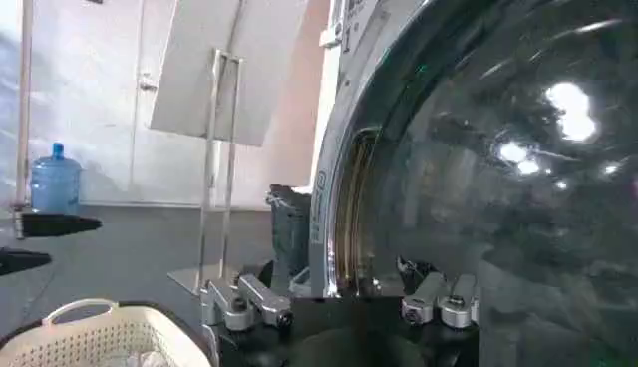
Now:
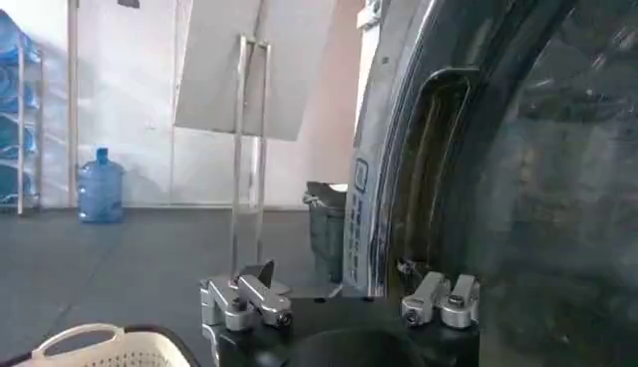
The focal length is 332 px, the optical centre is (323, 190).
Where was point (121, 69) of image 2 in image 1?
[80, 64]
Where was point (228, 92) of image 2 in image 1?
[201, 99]
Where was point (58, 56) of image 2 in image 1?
[8, 46]
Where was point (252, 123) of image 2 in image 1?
[222, 128]
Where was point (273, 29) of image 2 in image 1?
[244, 45]
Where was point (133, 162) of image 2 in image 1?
[89, 158]
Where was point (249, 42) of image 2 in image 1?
[223, 56]
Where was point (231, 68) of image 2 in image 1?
[205, 78]
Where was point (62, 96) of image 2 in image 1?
[11, 87]
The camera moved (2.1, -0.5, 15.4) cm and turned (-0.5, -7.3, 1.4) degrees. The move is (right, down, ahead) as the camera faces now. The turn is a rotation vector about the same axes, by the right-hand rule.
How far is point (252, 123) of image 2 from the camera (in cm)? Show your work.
Match in image 1: (222, 128)
Lens distortion: small
With the camera's turn undone = (222, 128) rotated by (0.5, 7.3, -1.4) degrees = (265, 129)
Shift in x = 265 - 252 = 13 px
Pixels from centre = 265 - 323 = -58 px
Depth = (focal length * move right - pixels from centre * move ahead) / shift = (332 * 2.1 - (-58) * 15.4) / 13 = (697.2 - (-893.2)) / 13 = 1590.4 / 13 = 122.3 cm
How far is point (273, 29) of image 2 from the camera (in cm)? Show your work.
Match in image 1: (244, 45)
Lens distortion: small
With the camera's turn undone = (244, 45) rotated by (0.5, 7.3, -1.4) degrees = (284, 46)
Shift in y = 46 - 29 = 17 px
Pixels from centre = 46 - 190 = -144 px
Depth = (focal length * move down - pixels from centre * move ahead) / shift = (332 * (-0.5) - (-144) * 15.4) / 17 = (-166 - (-2217.6)) / 17 = 2051.6 / 17 = 120.7 cm
